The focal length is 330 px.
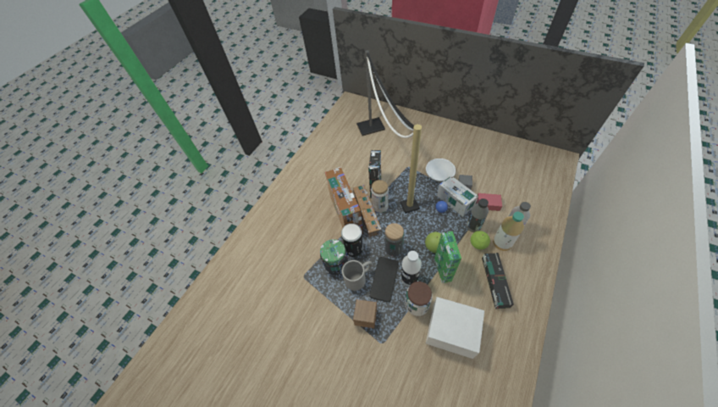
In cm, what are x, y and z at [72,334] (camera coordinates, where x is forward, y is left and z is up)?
(187.2, 160.6, -73.3)

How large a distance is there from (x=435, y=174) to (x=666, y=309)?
2.708ft

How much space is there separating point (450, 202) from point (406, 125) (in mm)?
369

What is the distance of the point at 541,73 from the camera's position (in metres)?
1.18

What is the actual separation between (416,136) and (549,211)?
62.8cm

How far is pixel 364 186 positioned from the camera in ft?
4.23

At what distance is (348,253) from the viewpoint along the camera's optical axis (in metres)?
1.15

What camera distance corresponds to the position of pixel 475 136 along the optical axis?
4.761ft

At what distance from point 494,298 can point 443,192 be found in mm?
406

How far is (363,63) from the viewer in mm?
1500

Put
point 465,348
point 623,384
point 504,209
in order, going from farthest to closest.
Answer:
point 504,209, point 465,348, point 623,384

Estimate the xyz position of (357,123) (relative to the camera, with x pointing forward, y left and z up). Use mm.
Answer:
(1523, 6, 365)

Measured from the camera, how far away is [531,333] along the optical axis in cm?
98.3

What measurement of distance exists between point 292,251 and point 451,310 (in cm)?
57.1

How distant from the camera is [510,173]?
4.343ft

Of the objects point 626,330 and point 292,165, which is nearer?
point 626,330

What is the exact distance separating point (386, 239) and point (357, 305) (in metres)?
0.22

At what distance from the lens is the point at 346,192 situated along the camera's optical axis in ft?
3.69

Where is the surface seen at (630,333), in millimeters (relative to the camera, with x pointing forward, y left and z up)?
(710, -576, -276)

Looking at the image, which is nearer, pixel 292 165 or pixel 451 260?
pixel 451 260

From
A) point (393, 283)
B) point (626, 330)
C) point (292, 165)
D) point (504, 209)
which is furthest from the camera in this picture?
point (292, 165)

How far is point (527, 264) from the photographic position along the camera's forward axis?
43.45 inches

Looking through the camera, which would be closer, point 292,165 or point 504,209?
point 504,209
